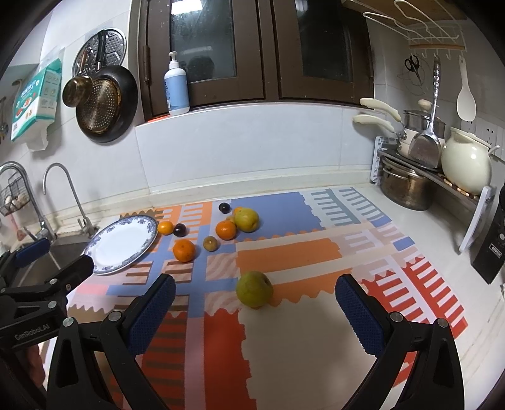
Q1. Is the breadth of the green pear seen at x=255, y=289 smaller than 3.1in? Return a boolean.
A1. True

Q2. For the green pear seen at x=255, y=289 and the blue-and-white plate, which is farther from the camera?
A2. The blue-and-white plate

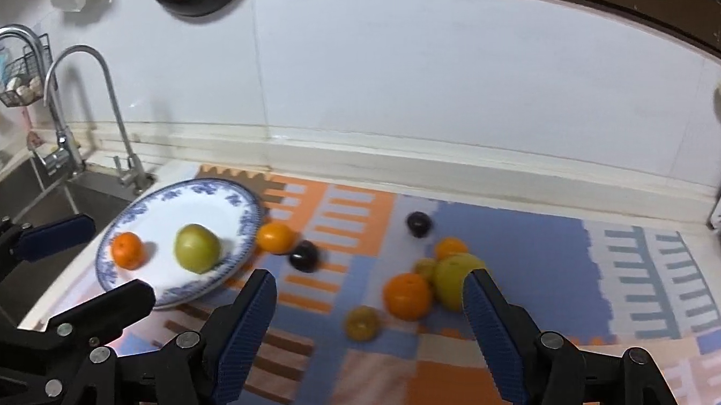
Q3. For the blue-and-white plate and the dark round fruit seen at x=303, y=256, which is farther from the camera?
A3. The blue-and-white plate

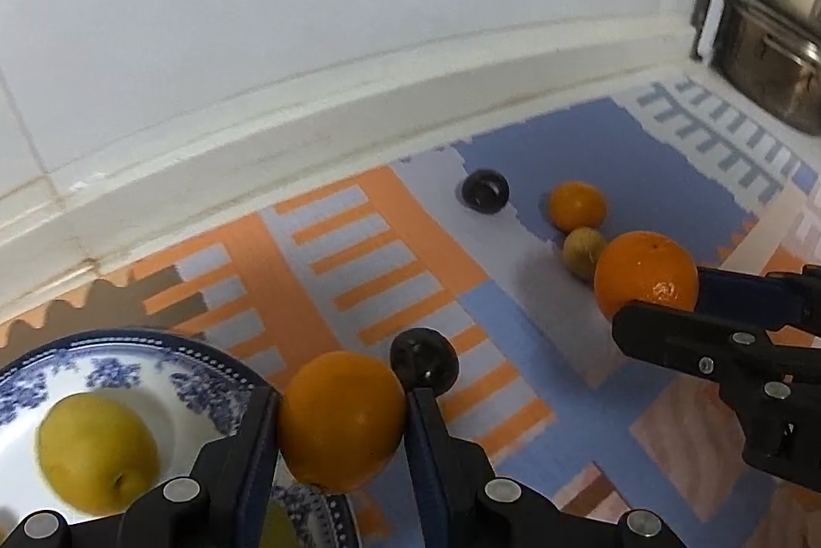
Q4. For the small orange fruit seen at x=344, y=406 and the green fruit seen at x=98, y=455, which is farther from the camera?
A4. The green fruit

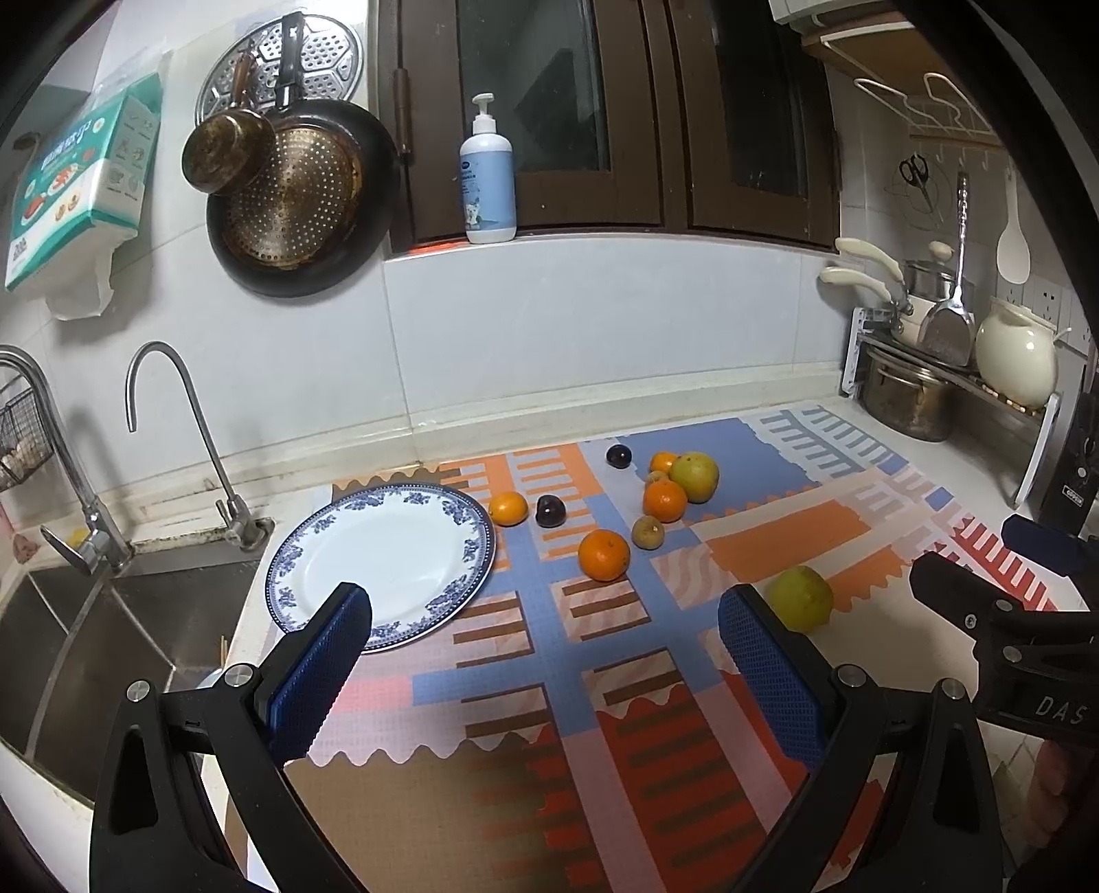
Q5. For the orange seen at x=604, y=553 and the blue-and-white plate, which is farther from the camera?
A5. The blue-and-white plate

